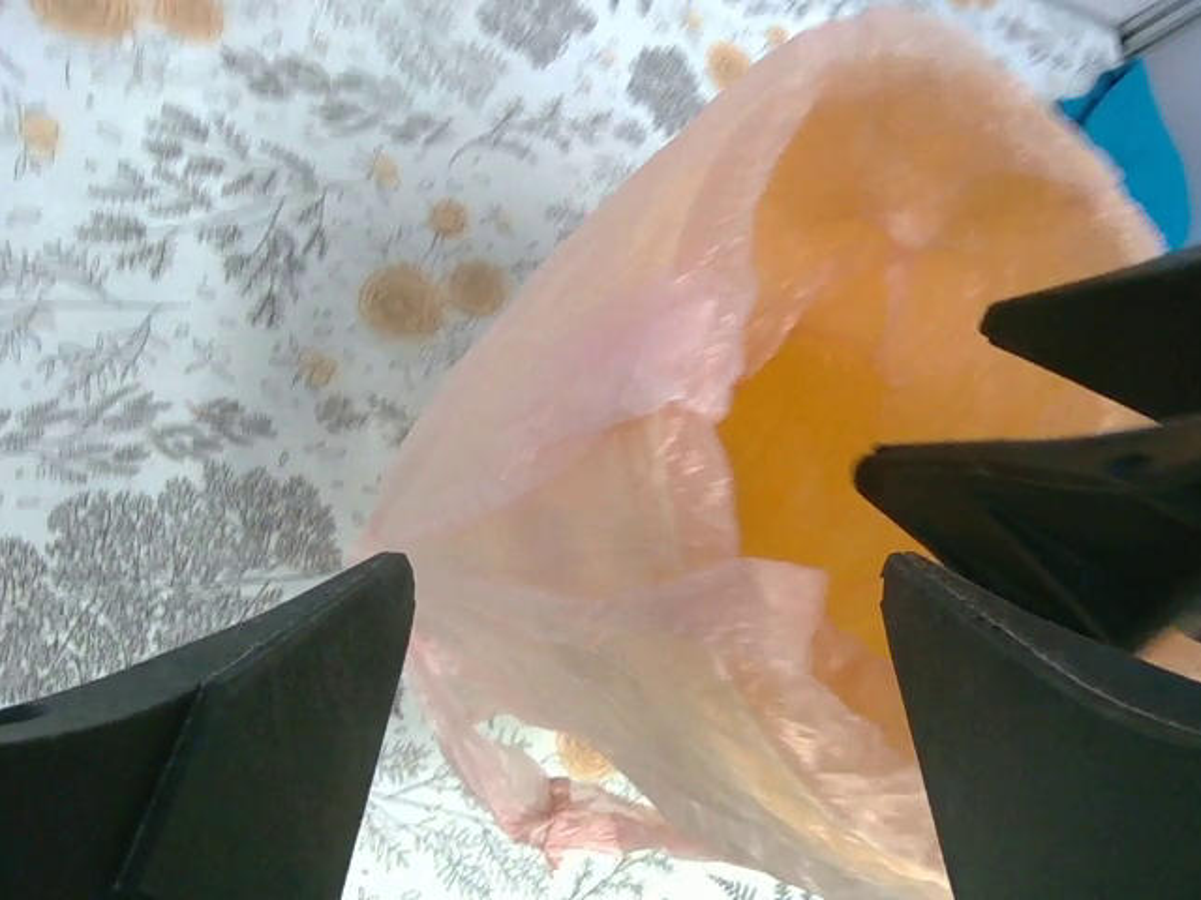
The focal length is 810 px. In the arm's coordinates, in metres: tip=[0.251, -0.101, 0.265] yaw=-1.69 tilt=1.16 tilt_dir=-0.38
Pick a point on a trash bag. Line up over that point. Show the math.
Trash bag: at (638, 533)
Going straight down, the gripper lands at: (580, 570)
Offset right in the image ≈ 0.006 m
Offset up in the image ≈ 0.007 m
Image right, in the arm's axes = (cos(yaw), sin(yaw)) = (cos(-1.69), sin(-1.69)) = (-0.119, -0.993)
Image up, in the arm's axes = (-sin(yaw), cos(yaw)) = (0.993, -0.119)
Move = offset right × image right + offset up × image up = 0.006 × (-0.119, -0.993) + 0.007 × (0.993, -0.119) = (0.006, -0.007) m
New position = tip + move = (0.251, -0.101) + (0.006, -0.007) = (0.257, -0.108) m
Distance to move = √(0.006² + (-0.007)²) = 0.009 m
Lined up already (within 0.02 m)? 0.009 < 0.02, so yes
